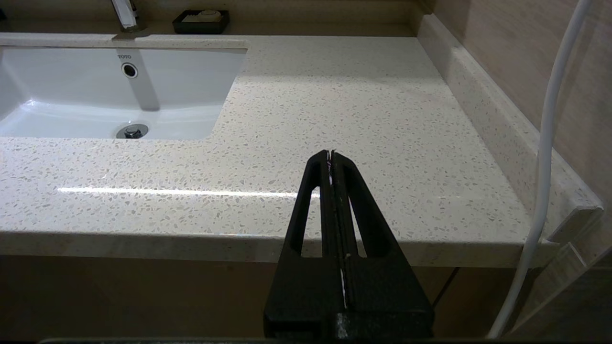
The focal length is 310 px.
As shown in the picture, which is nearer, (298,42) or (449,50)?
(449,50)

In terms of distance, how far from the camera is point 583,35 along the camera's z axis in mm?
206

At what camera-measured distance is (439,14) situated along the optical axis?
0.445 meters

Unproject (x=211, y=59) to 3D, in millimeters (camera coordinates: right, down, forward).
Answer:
(-161, -189, 512)

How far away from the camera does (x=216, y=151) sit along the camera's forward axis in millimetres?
292

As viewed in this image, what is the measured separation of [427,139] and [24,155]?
1.281ft

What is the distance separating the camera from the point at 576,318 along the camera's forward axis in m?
0.230

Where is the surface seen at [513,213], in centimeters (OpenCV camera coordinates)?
(15.2, 3.0, 22.5)

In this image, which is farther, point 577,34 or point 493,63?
point 493,63

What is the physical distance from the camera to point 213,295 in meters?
0.298

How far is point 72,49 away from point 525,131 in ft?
2.180

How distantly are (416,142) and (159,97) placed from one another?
0.467 meters

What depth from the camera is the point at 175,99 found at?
0.552m

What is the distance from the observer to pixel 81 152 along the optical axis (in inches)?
11.72

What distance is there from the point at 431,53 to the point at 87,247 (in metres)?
0.448

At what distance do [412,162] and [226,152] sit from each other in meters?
0.170

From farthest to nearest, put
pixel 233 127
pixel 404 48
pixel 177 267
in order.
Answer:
pixel 404 48 > pixel 233 127 > pixel 177 267

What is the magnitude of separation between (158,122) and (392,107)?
40.1cm

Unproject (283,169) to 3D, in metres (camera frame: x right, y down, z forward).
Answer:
(-0.021, -0.003, 0.269)

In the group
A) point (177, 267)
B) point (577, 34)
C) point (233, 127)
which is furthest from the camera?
point (233, 127)

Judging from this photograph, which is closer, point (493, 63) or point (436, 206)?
point (436, 206)

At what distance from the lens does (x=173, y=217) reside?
0.765 feet

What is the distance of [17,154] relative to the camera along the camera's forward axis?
0.980 ft
